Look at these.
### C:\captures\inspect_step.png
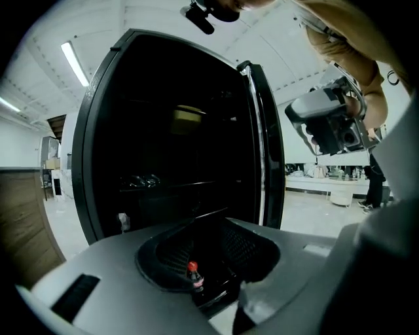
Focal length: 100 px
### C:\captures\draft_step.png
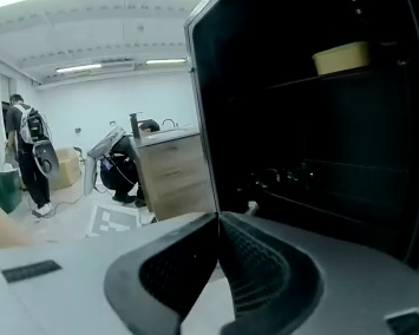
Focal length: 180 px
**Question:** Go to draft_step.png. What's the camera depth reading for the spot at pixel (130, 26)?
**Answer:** 2.8 m.

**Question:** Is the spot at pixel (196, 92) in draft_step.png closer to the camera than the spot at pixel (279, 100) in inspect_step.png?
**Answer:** Yep.

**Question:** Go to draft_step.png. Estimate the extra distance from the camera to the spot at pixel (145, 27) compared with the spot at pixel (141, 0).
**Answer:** 1.1 m.

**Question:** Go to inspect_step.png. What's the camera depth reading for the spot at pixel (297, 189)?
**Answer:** 1.8 m.

